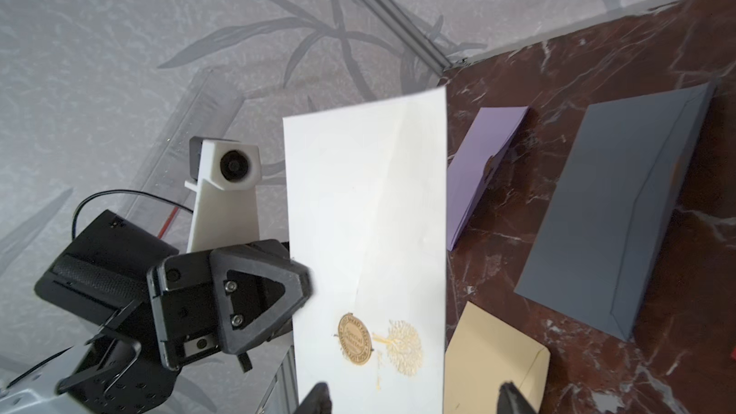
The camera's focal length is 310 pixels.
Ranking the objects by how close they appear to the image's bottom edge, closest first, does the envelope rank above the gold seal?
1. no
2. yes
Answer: 1
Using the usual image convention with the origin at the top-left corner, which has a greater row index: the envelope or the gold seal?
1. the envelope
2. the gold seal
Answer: 2
